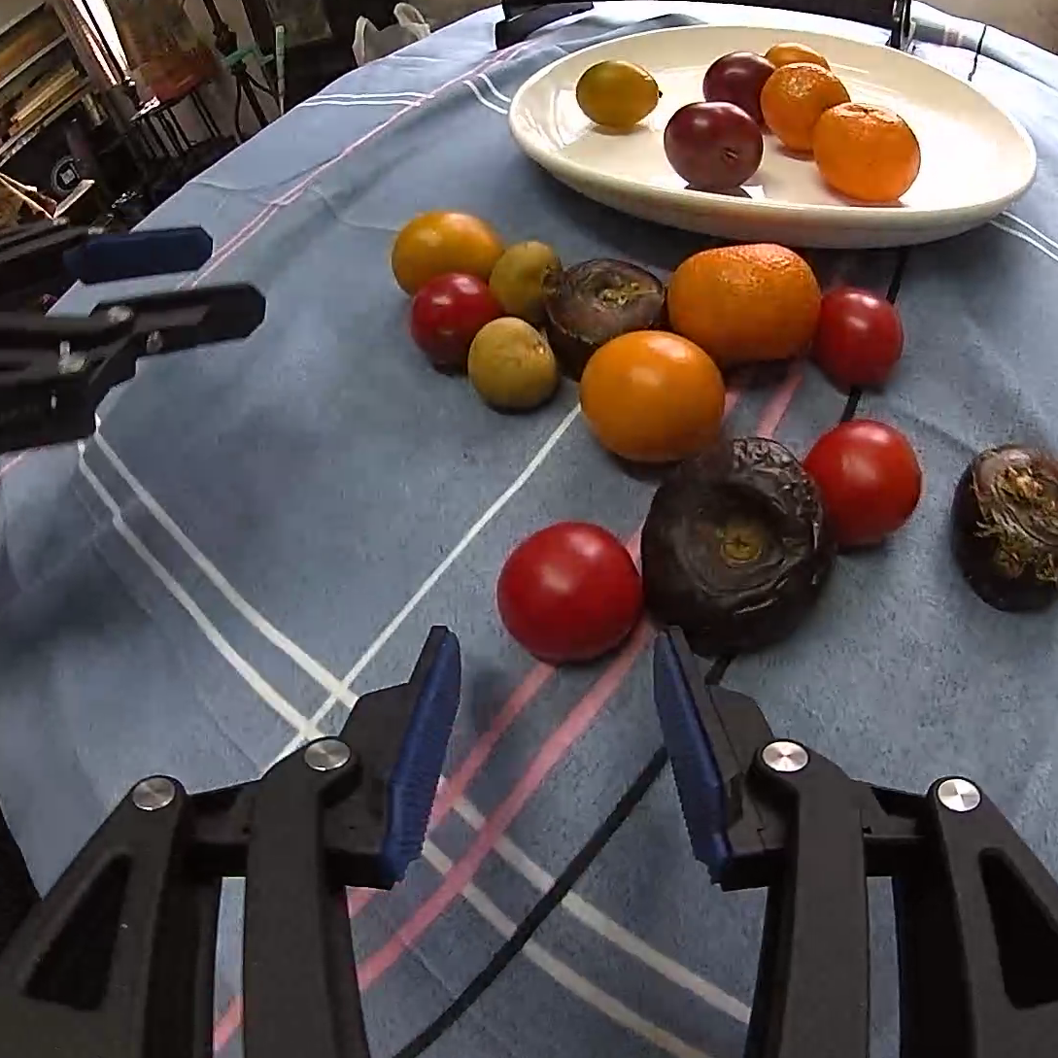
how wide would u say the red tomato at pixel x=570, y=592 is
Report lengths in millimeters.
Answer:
Somewhere near 31 millimeters.
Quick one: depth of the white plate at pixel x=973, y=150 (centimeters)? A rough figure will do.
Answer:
It's roughly 20 centimeters from the lens.
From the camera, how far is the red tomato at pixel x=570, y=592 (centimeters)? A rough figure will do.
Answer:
Depth: 12 centimeters.
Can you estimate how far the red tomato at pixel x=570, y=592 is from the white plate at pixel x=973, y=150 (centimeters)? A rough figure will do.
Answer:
Somewhere around 29 centimeters.
